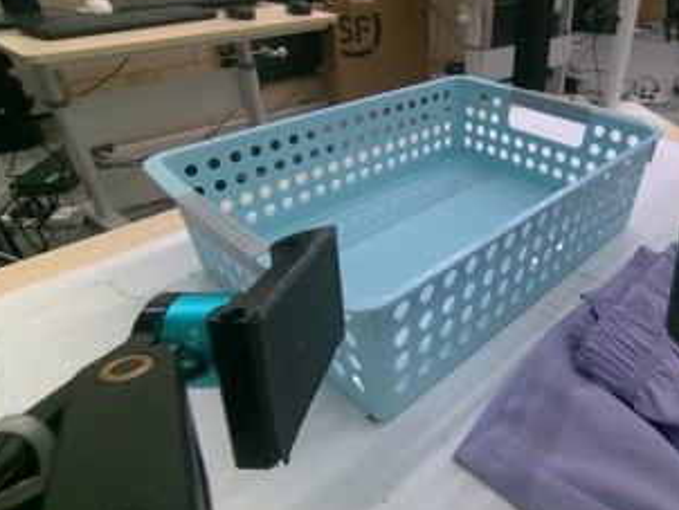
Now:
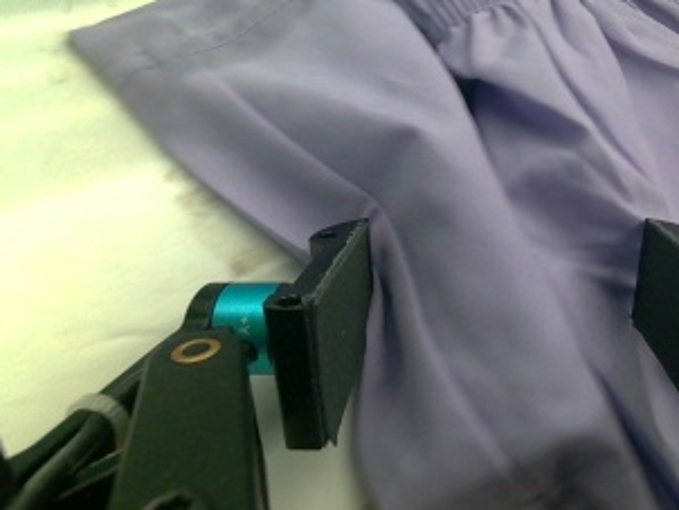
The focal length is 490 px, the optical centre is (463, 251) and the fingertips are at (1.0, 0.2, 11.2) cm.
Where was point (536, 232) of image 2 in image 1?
out of view
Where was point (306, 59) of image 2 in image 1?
[580, 446]
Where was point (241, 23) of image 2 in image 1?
[532, 428]
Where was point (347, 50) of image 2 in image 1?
[598, 435]
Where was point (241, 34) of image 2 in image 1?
[534, 434]
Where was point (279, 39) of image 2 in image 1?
[558, 435]
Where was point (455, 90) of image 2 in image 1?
[661, 435]
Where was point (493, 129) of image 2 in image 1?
out of view
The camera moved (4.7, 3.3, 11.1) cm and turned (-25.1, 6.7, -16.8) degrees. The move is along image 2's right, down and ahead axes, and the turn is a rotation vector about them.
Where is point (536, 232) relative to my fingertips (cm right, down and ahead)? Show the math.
In image 1: out of view, so can't triangulate
Estimated depth: about 10.1 cm
Right of the camera = (x - centre x) * depth / focal length = (536 - 463) * 10.1 / 490 = 1.5 cm
Down from the camera = (y - centre y) * depth / focal length = (232 - 251) * 10.1 / 490 = -0.4 cm
Offset = (right, down, depth) - fingertips = (1.5, -0.4, 10.1) - (1.0, 0.2, 11.2) = (0.5, -0.6, -1.1) cm
Between the fingers? yes
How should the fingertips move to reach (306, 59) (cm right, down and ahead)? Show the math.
In image 1: (580, 446)
Lens distortion: small
Without the rotation = (580, 446) rotated by (25.1, -6.7, 16.8) degrees = (489, 238)
Shift in x = 489 - 306 = 183 px
Pixels from centre = 489 - 463 = 26 px
Depth = (focal length * move right - pixels from centre * move ahead) / shift = (490 * 4.7 - 26 * 11.1) / 183 = (2303 - 288.6) / 183 = 2014.4 / 183 = 11.0 cm
Right of the camera = (x - centre x) * depth / focal length = (306 - 463) * 11.0 / 490 = -3.5 cm
Down from the camera = (y - centre y) * depth / focal length = (59 - 251) * 11.0 / 490 = -4.3 cm
Offset = (right, down, depth) - fingertips = (-3.5, -4.3, 11.0) - (1.0, 0.2, 11.2) = (-4.5, -4.5, -0.2) cm
Between the fingers? no
